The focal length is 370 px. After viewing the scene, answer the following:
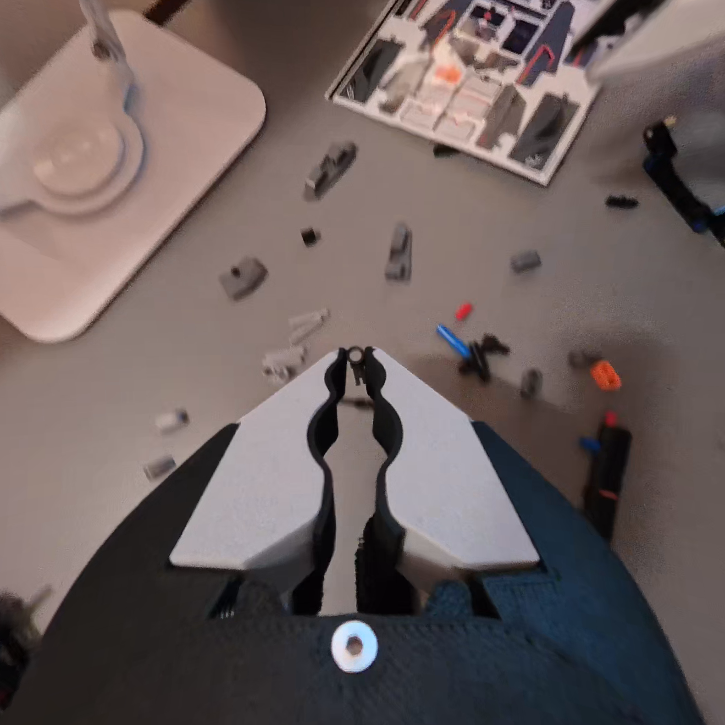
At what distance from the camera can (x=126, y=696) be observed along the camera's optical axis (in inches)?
1.62

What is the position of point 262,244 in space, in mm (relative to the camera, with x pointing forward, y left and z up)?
(244, 64, 74)

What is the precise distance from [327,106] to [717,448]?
1.034ft

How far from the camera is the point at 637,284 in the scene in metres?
0.222

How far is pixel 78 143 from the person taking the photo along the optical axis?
258 mm

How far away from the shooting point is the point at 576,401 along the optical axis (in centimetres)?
20.6

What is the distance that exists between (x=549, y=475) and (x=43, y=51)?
46.5cm

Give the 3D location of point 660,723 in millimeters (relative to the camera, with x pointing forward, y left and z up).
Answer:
(43, -37, -45)

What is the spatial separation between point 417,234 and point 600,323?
12.0 cm

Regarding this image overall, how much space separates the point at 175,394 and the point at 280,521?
18.2 centimetres

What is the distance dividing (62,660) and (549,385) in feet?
0.724

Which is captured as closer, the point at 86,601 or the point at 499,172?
the point at 86,601

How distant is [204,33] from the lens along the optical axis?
293mm

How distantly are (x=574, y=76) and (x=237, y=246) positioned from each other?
24.3cm

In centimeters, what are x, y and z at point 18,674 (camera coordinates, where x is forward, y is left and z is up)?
(17.5, 17.6, -16.1)

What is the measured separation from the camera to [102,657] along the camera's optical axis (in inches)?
1.89

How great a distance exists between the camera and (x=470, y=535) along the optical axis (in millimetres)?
65

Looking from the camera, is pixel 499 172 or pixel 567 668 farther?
pixel 499 172

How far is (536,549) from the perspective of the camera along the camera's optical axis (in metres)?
0.063

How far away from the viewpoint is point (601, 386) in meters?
0.205
